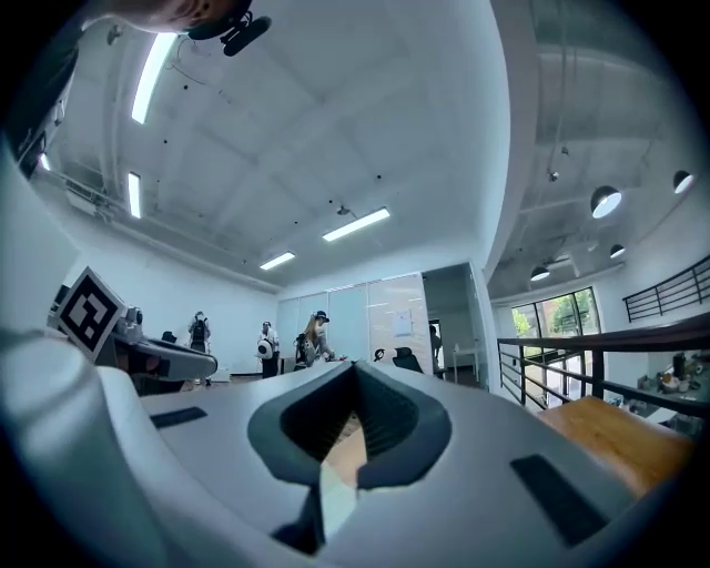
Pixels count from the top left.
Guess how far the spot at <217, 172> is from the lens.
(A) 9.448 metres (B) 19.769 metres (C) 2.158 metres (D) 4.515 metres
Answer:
(C)
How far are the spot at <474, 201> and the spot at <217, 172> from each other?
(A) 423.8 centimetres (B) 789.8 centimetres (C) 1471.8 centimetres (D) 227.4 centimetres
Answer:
(A)
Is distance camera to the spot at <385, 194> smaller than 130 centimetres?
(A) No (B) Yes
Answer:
(A)
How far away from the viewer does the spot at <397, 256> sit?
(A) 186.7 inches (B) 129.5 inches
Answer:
(B)
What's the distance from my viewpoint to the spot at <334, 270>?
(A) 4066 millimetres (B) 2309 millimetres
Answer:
(A)
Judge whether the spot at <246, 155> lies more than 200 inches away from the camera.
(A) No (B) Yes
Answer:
(A)
